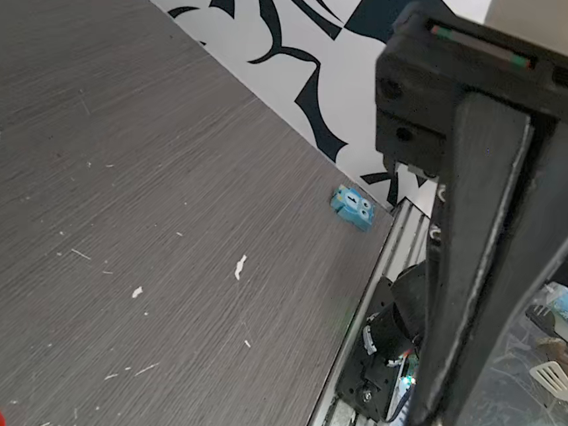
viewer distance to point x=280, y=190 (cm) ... 67
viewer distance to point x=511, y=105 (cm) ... 10
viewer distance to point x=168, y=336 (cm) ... 48
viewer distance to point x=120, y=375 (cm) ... 44
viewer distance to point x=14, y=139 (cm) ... 53
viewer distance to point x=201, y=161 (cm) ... 63
